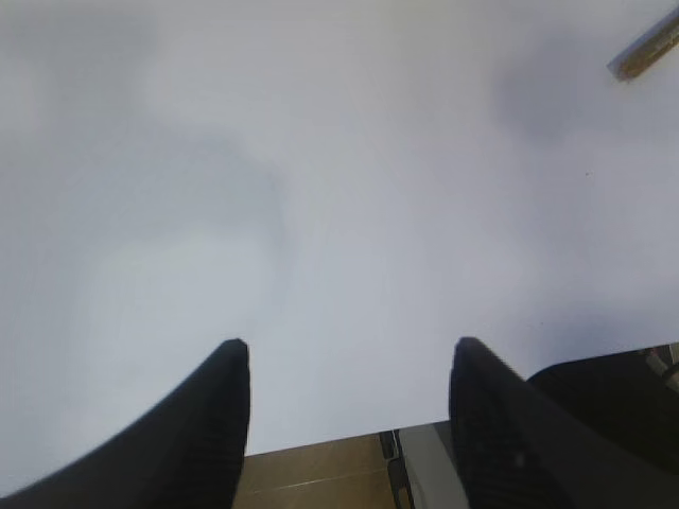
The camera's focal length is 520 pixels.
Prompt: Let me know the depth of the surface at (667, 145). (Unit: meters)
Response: I'd estimate 0.335 meters.

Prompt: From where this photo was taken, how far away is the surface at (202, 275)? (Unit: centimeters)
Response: About 34.3 centimeters from the camera.

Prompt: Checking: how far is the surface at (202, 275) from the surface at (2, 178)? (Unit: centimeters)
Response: My estimate is 14.2 centimeters.

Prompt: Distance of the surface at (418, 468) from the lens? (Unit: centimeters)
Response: 82.3 centimeters or so.

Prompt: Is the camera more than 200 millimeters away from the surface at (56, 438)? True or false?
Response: True.

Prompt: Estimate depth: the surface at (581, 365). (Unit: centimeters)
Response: Around 35.2 centimeters.

